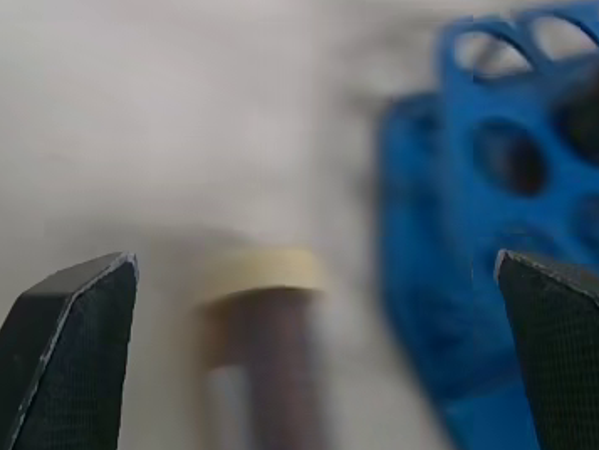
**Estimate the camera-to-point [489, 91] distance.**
21.7 cm

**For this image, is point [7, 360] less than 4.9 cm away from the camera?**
no

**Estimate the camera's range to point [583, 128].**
20.9 cm

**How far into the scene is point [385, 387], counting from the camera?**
20.3 cm

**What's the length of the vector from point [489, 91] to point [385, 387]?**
9.9 cm

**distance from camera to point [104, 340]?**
8.6 cm

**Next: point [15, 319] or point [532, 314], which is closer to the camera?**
point [15, 319]

